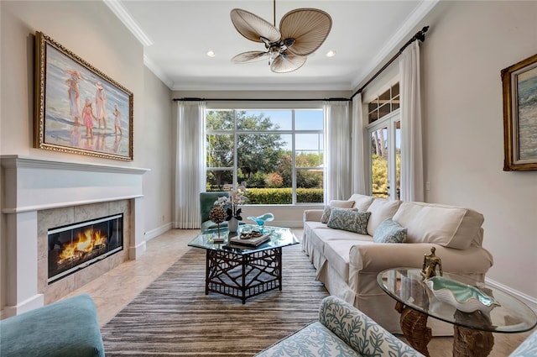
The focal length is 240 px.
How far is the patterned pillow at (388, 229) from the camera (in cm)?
203.7
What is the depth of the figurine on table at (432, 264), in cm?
127.3
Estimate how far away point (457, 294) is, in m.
1.081
